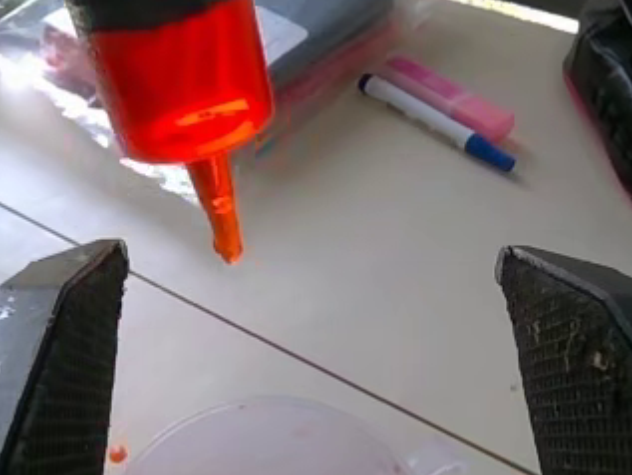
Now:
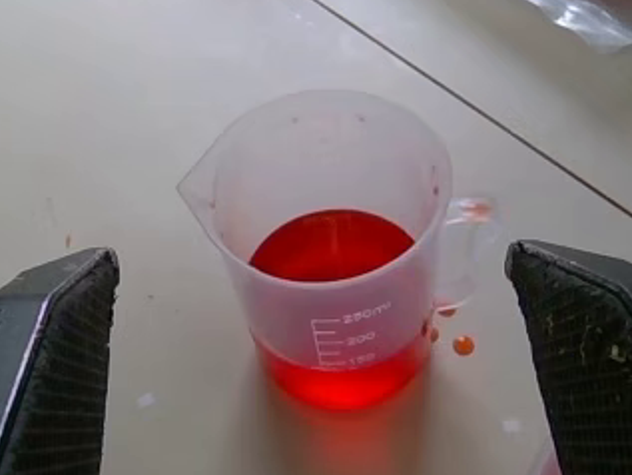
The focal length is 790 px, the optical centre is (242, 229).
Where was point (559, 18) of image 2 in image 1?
[166, 185]
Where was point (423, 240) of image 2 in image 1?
hidden
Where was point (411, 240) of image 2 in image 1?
hidden
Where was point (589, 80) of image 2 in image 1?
[197, 229]
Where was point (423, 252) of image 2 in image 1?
hidden
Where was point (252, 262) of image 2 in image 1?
out of view
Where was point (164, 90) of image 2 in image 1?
out of view
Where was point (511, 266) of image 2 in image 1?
on the gripper
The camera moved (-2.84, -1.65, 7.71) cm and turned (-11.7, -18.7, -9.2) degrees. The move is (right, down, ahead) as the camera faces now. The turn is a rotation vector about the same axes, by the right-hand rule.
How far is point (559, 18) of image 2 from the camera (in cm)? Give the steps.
Same point in image 1: (166, 185)
Lens distortion: small
Without the rotation = (166, 185) rotated by (11.7, 18.7, 9.2) degrees = (451, 24)
Shift in x = 451 - 559 = -108 px
Pixels from centre = 451 - 242 = 209 px
Depth = (focal length * move right - pixels from centre * move ahead) / shift = (790 * (-2.84) - 209 * 7.71) / (-108) = (-2243.6 - 1611.39) / (-108) = -3854.99 / (-108) = 35.7 cm
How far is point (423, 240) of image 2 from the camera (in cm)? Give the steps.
Same point in image 1: hidden, so can't triangulate
Depth by eye: about 21.7 cm
